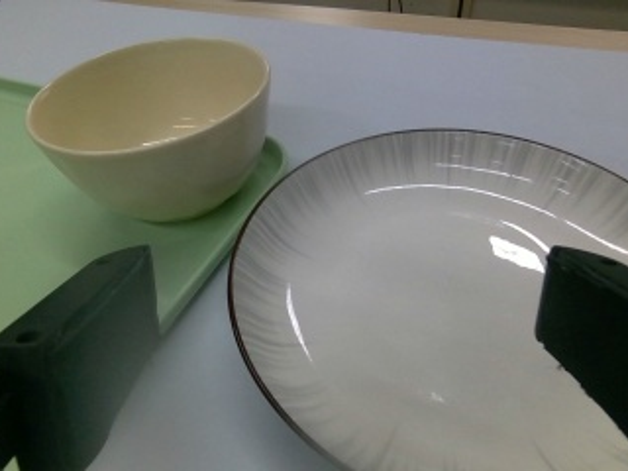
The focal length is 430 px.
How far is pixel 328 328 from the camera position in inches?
6.99

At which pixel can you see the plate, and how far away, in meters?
[442, 295], 0.189 meters

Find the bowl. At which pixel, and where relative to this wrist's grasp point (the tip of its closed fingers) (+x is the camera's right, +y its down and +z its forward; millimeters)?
(154, 126), offset (-109, -78, 157)

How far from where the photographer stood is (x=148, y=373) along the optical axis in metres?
0.175

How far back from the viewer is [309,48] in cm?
38.3

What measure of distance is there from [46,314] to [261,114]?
16.5 cm

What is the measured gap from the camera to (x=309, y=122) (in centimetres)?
29.8

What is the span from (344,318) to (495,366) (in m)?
0.062

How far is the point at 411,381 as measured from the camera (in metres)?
0.163

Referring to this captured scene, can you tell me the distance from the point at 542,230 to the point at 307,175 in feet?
0.384

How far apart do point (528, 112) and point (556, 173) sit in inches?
3.83

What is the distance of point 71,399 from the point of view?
2.37 inches

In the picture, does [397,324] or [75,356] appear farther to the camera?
[397,324]

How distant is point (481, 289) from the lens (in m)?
0.190

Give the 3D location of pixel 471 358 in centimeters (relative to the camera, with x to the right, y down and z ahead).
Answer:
(6.2, 4.8, 16.9)

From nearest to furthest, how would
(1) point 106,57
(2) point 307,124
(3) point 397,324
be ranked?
(3) point 397,324 → (1) point 106,57 → (2) point 307,124

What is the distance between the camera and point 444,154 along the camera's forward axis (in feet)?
0.753

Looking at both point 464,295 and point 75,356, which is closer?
point 75,356

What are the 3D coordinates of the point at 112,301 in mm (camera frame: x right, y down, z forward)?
(-34, 11, 71)
